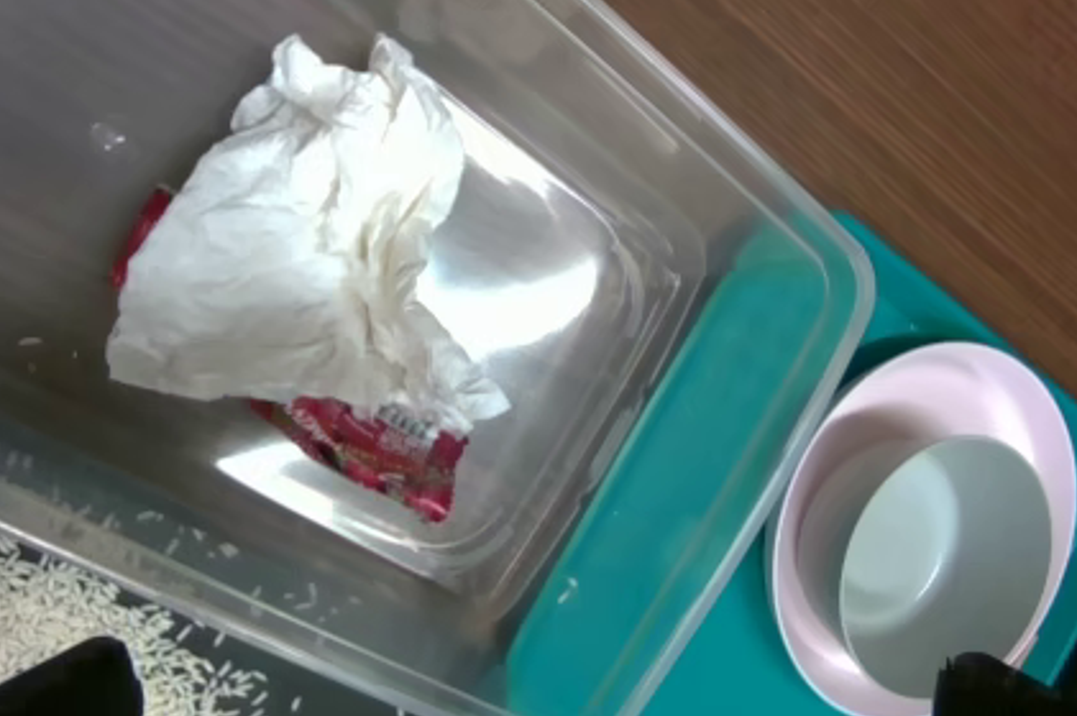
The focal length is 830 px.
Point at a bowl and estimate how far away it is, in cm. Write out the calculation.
Location: (932, 515)
Edges: (926, 446), (926, 696)
Size in the image = 696 - 446 = 250 px
Physical size: about 11.6 cm
Depth = focal length * physical size / size in the image = 830 * 11.6 / 250 = 38.5 cm
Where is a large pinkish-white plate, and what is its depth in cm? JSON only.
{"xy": [955, 389], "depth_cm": 39.7}
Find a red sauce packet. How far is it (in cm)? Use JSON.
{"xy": [387, 451], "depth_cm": 28.0}
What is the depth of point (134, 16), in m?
0.27
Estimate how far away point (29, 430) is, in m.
0.28
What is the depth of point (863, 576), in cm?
40.1
